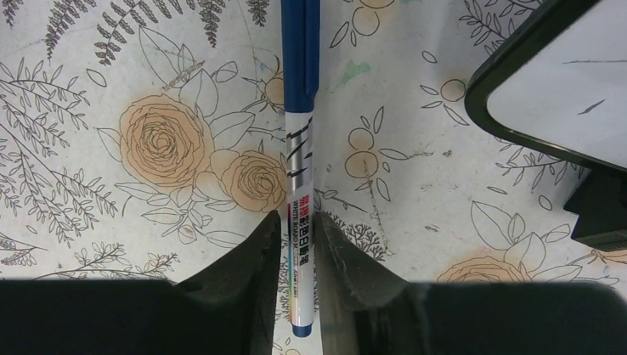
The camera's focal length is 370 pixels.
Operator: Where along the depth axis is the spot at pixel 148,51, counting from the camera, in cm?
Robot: 13.5 centimeters.
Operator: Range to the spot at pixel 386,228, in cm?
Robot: 15.1 centimeters.
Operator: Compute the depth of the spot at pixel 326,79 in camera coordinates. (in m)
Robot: 0.133 meters.
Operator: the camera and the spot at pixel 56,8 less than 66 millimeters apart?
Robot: No.
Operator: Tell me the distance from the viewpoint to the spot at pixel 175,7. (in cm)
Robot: 12.9 centimeters.
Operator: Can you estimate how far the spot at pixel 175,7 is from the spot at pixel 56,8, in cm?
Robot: 4.7 centimeters.
